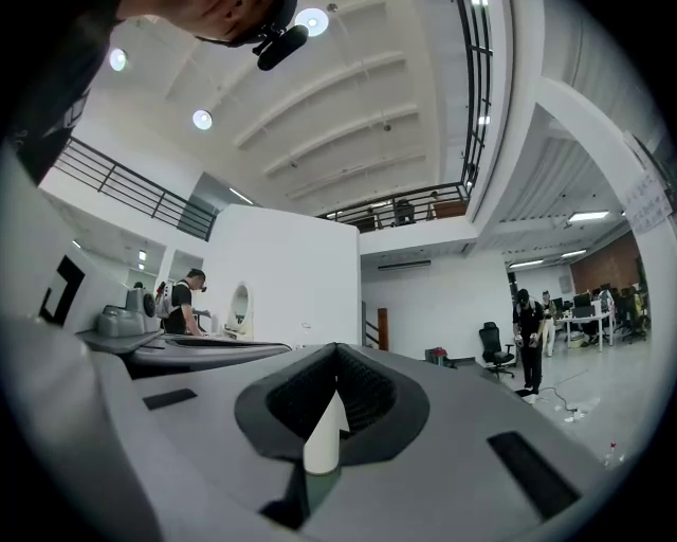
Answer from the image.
- Which is farther out, the spot at pixel (439, 307) or the spot at pixel (306, 149)? Tell me briefly.
- The spot at pixel (306, 149), by depth.
- How much further away from here is the spot at pixel (396, 133) than the spot at pixel (353, 293)? Tell me briefly.
- Something like 2.44 m.
- Would you say the spot at pixel (390, 338) is behind the spot at pixel (346, 202), depth-wise, from the camera's view? Write 1 for yes and 0 for no.
- 0
- At what distance from the camera does the spot at pixel (316, 170) appear? Answer in a sentence.
- It's about 5.37 m away.
- How far is it from the spot at pixel (316, 170) over to the spot at pixel (396, 133)? Tell me briefly.
- Estimated: 3.00 m.
- How far do you reckon the spot at pixel (306, 149) is from the spot at pixel (439, 307)? Answer in a sentence.
- They're about 5.85 m apart.
